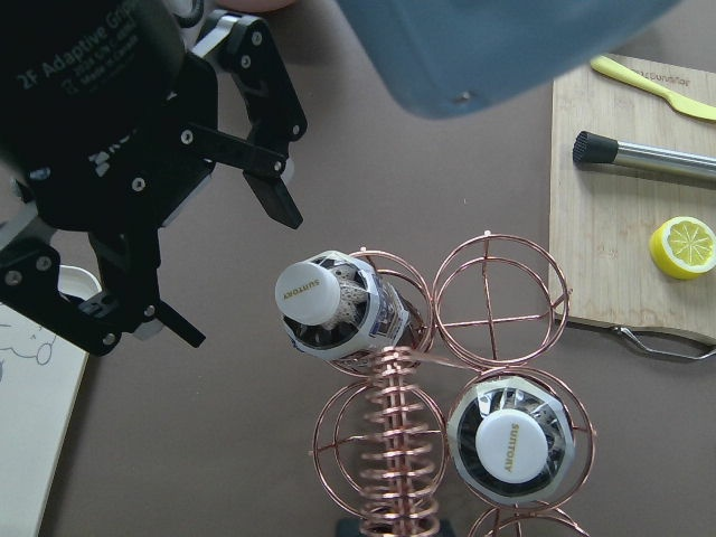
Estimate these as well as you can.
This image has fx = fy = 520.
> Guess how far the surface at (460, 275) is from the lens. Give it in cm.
50.9
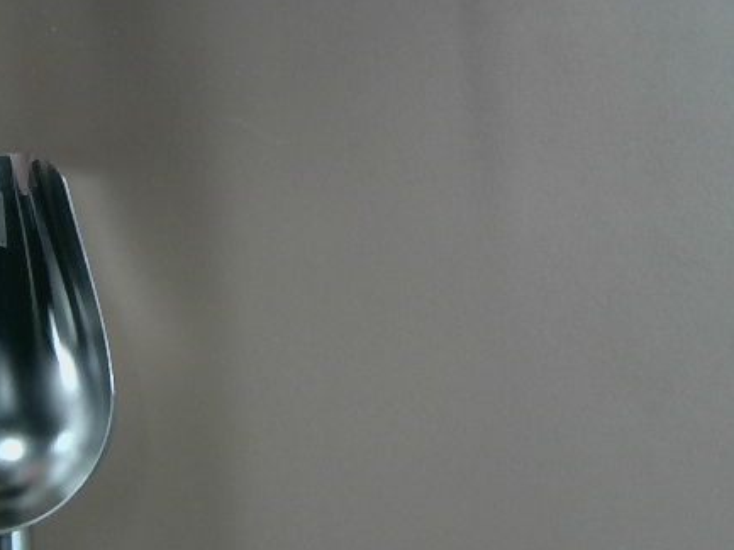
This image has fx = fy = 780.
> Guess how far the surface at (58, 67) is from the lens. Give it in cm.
31.6
